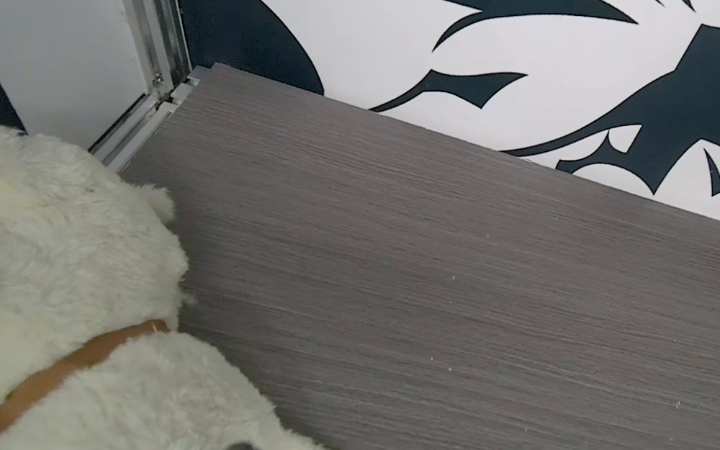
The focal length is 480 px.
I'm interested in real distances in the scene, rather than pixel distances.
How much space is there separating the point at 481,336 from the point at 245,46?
361 millimetres

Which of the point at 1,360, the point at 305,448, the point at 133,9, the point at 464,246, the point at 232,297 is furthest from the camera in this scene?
the point at 133,9

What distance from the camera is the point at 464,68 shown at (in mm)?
466

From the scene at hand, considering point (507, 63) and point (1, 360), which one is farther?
point (507, 63)

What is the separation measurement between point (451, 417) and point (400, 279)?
110 millimetres

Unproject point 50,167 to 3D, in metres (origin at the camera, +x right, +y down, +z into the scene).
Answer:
(-0.156, -0.030, 0.302)

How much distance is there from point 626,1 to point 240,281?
15.07 inches

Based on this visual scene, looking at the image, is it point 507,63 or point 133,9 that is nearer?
point 507,63

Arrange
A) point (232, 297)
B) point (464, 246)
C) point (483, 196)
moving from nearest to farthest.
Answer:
point (232, 297)
point (464, 246)
point (483, 196)

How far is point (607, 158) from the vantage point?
1.578 feet

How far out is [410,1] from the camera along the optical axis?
0.438 metres

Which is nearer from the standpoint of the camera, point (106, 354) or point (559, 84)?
point (106, 354)

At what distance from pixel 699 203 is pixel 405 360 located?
391 mm

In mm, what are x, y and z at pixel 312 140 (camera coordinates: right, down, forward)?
(-39, -76, 482)

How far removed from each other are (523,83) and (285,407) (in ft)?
1.117

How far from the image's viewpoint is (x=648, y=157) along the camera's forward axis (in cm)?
46.5

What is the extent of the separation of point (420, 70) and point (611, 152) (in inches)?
8.73

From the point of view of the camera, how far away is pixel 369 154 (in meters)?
0.477

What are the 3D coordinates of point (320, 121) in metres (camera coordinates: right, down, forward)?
(-0.033, -0.097, 0.499)

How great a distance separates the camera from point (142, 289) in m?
0.300

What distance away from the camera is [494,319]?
1.245 feet

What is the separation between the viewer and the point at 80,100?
48.4 centimetres

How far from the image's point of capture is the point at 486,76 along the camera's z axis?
46.3cm
